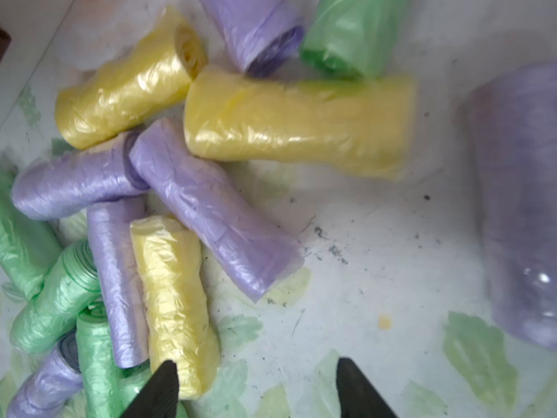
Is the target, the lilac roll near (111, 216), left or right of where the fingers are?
left
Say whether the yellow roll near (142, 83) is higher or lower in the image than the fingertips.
higher
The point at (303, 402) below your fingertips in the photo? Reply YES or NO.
YES
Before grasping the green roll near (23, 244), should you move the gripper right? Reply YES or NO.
NO
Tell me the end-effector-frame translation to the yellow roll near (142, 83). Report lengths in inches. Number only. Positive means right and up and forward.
(-2.4, 3.1, 3.9)
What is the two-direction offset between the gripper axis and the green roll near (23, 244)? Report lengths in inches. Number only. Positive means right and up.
(-6.9, -1.0)
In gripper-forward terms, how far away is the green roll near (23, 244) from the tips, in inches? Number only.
4.4
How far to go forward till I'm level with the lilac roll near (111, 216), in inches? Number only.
3.5
